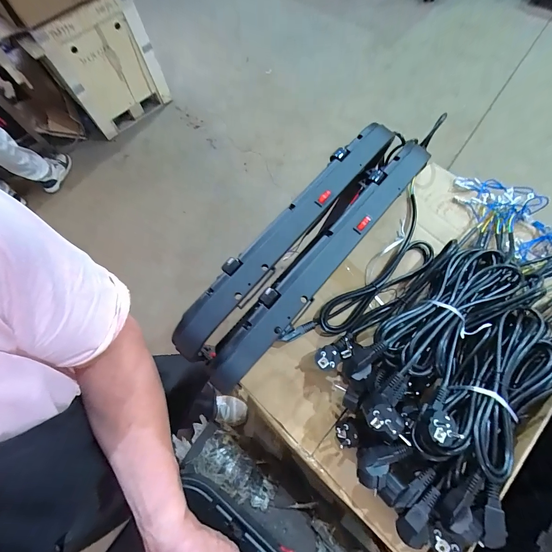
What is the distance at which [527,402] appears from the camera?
14.31 inches

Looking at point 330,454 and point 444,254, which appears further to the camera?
point 444,254

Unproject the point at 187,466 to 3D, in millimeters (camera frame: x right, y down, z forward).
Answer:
(-139, 300, 460)

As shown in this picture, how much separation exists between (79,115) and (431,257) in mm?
2265

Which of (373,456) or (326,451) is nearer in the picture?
(373,456)

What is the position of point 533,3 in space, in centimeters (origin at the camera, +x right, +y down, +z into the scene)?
(147.6, -155.9, 167.4)

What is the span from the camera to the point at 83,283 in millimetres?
289

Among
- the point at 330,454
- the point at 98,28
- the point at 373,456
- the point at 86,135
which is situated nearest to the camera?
the point at 373,456

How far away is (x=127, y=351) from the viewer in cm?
36.9

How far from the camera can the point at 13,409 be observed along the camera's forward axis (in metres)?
0.229

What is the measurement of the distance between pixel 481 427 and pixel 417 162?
1.159 ft

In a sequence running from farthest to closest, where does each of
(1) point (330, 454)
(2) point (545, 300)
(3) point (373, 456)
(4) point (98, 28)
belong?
1. (4) point (98, 28)
2. (2) point (545, 300)
3. (1) point (330, 454)
4. (3) point (373, 456)

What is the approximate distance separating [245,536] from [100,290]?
37.5 cm

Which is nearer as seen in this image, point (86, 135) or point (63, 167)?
point (63, 167)

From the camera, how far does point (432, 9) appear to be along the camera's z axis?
1714 millimetres

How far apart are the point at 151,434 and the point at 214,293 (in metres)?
0.194

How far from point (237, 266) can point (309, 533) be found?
0.408 meters

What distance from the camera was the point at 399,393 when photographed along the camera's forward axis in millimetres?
377

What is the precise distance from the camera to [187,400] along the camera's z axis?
1.108 m

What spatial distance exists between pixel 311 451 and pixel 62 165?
210.4 cm

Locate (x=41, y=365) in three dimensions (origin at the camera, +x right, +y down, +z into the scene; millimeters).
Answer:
(-213, 81, 266)

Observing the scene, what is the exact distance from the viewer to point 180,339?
374 millimetres

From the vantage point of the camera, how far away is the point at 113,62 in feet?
5.622
